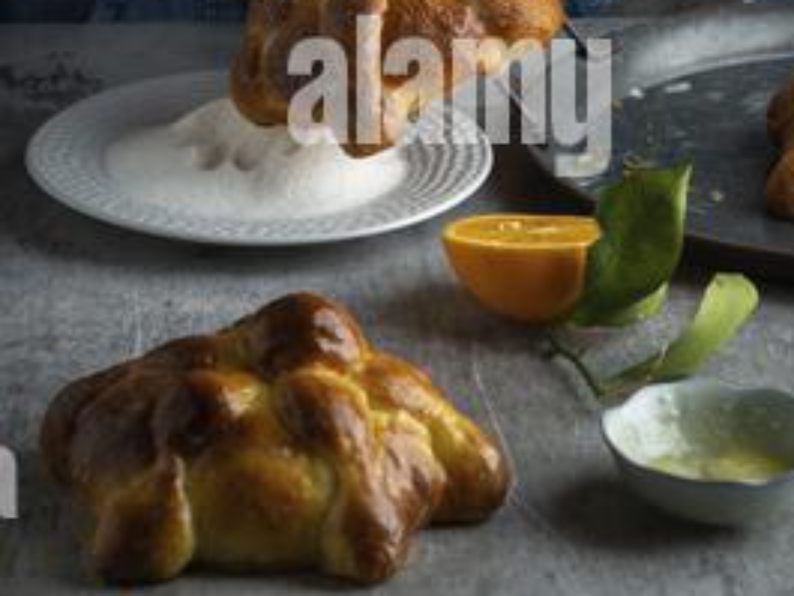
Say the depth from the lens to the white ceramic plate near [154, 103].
151.7 centimeters.
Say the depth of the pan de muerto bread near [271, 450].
111.8 centimeters.
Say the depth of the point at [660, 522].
114.9 centimeters.
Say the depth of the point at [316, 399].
112.5 centimeters.
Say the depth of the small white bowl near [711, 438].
117.3 centimeters.
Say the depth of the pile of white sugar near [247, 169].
139.9 centimeters.
